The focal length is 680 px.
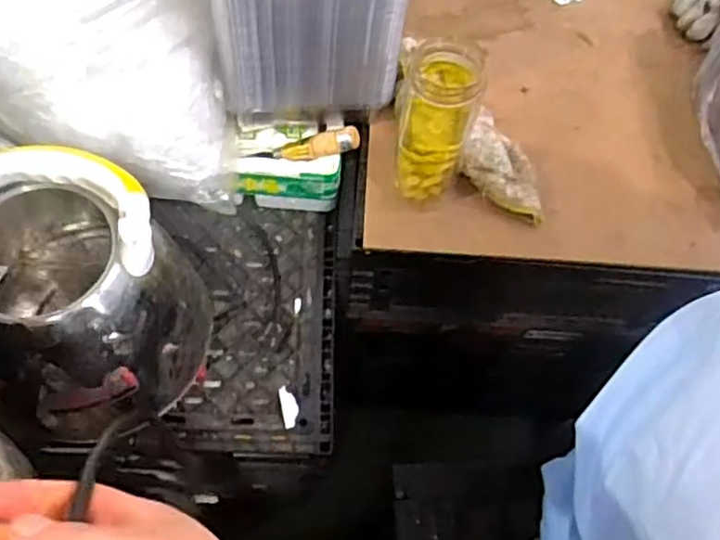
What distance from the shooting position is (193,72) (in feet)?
2.129

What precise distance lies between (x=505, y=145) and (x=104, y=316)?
1.377 feet

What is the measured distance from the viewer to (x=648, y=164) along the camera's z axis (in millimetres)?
726

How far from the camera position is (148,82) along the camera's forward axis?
24.84 inches

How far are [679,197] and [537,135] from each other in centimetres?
15.6

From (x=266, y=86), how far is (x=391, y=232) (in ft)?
0.615

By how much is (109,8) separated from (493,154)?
38.1 centimetres

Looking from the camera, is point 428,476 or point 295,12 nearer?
point 295,12

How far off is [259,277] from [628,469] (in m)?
0.438

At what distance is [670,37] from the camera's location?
79.4 cm

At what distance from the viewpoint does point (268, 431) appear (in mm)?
686

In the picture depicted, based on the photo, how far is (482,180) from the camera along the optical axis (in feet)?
2.248

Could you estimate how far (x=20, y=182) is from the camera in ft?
1.798

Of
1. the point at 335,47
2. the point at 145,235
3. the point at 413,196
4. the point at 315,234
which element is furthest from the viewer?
the point at 315,234

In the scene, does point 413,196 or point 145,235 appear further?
point 413,196

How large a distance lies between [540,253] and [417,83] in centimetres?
21.3

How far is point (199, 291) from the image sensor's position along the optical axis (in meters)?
0.691

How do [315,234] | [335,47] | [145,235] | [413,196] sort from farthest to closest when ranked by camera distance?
1. [315,234]
2. [413,196]
3. [335,47]
4. [145,235]

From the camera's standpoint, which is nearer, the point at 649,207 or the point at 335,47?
the point at 335,47

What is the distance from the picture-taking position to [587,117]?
74.7 centimetres

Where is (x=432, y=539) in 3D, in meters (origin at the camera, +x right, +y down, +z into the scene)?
(0.074, 0.277, 0.704)

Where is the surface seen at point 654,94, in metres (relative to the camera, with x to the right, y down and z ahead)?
(0.323, -0.193, 0.761)

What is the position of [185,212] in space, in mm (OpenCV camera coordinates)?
(-204, -66, 790)
